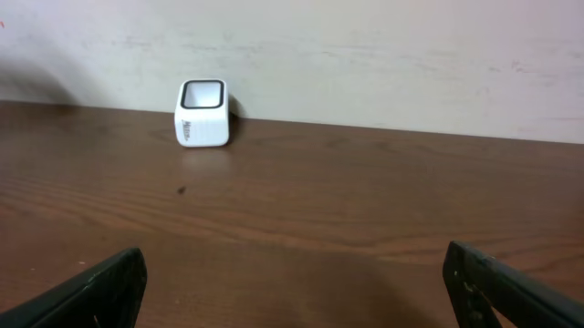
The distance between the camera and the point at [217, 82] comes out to 53.4 cm.
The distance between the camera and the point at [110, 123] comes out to 58.5 cm.
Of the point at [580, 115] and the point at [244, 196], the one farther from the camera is the point at [580, 115].
